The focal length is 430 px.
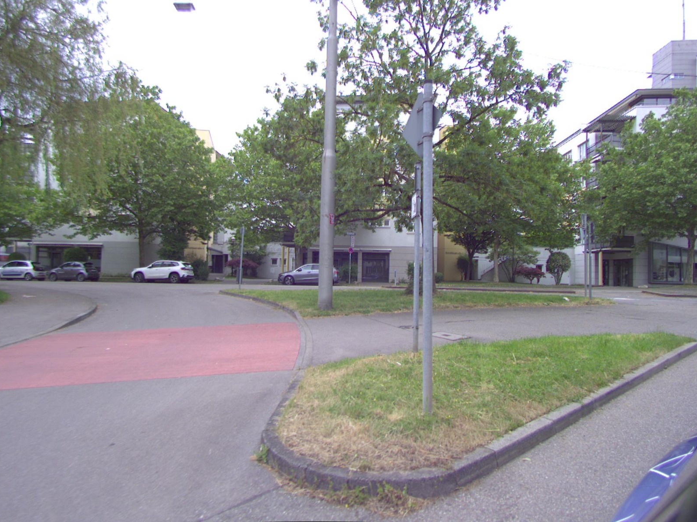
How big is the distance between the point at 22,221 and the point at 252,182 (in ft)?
73.2

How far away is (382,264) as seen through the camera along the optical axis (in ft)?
128

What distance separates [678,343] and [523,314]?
4.13m

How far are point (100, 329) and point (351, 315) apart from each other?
5852 mm

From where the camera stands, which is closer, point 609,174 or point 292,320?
point 292,320

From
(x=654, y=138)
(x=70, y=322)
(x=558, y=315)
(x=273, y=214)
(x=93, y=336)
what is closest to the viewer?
(x=93, y=336)

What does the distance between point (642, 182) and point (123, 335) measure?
32653 millimetres

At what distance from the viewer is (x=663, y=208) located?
30.3 metres

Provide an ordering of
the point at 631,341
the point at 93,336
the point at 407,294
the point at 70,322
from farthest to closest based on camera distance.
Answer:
the point at 407,294, the point at 70,322, the point at 93,336, the point at 631,341

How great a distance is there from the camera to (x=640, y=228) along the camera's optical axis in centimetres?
3770

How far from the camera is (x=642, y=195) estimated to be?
30360mm

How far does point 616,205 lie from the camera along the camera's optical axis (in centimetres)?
3122

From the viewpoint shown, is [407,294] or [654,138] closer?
[407,294]

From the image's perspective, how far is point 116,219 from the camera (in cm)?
3208

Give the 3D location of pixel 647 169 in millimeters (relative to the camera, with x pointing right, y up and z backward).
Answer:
(20440, 6049, -31240)

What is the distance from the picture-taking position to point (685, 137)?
3021 cm

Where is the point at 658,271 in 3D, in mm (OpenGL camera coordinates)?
(30363, -935, -45031)

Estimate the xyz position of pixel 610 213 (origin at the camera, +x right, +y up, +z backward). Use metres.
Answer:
(19.95, 3.49, -34.68)

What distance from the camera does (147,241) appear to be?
40.8 m

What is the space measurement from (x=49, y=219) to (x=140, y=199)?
10934mm

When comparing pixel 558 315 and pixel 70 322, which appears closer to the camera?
pixel 70 322

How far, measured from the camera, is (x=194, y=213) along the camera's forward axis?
36.3m

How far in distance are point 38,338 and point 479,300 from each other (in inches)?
456
